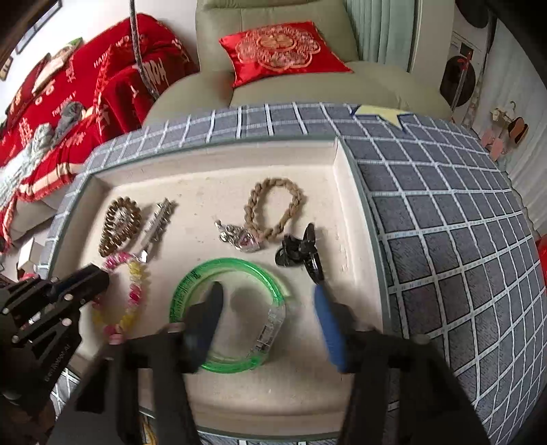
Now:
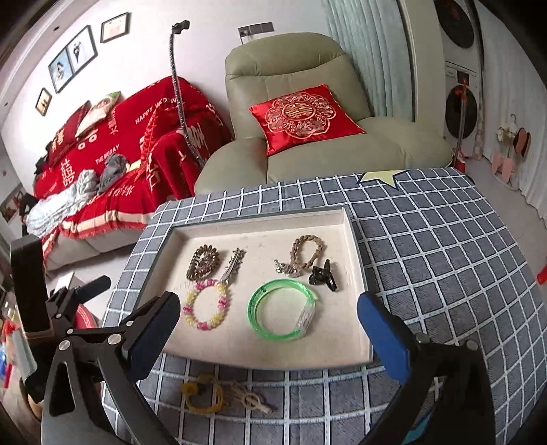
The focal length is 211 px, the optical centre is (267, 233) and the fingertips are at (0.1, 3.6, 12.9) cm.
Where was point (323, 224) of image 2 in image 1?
[302, 161]
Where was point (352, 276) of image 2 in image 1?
[350, 254]
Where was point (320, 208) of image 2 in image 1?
[299, 138]
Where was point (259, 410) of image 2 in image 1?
out of view
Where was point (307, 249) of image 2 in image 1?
[274, 202]
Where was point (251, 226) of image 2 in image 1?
[191, 163]
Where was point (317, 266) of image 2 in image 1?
[291, 234]
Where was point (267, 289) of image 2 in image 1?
[202, 274]
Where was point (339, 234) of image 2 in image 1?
[328, 180]
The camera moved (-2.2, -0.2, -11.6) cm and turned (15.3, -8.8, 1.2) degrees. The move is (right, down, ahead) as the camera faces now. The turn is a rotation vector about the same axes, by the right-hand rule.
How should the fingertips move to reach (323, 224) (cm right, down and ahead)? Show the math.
Same point in image 1: (302, 161)
Lens distortion: small
Without the rotation = (302, 161) rotated by (-15.3, 8.8, -1.2) degrees = (333, 218)
Parallax in x = 333 − 323 = 10 px
Pixels from centre = 333 − 267 = 66 px
Depth = (focal length × move right − pixels from centre × move ahead) ÷ parallax = (211 × (-2.2) − 66 × (-11.6)) ÷ 10 = (-464.2 − (-765.6)) ÷ 10 = 301.4 ÷ 10 = 30.1 cm
Right of the camera = (x − centre x) × depth ÷ focal length = (323 − 267) × 30.1 ÷ 211 = 8.0 cm
Down from the camera = (y − centre y) × depth ÷ focal length = (224 − 233) × 30.1 ÷ 211 = -1.3 cm
Offset = (right, down, depth) − fingertips = (8.0, -1.3, 30.1) − (0.1, 3.6, 12.9) = (7.9, -4.9, 17.2) cm
Between the fingers? no
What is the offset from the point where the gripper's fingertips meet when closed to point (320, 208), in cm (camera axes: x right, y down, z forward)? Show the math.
Same point in image 1: (299, 138)
Lens distortion: too large to triangulate
Estimated depth ≈ 29.2 cm
Right of the camera ≈ 7.5 cm
Down from the camera ≈ -3.5 cm
Offset = (right, down, depth) − fingertips = (7.5, -3.5, 29.2) − (0.1, 3.6, 12.9) = (7.4, -7.1, 16.3) cm
Between the fingers? no
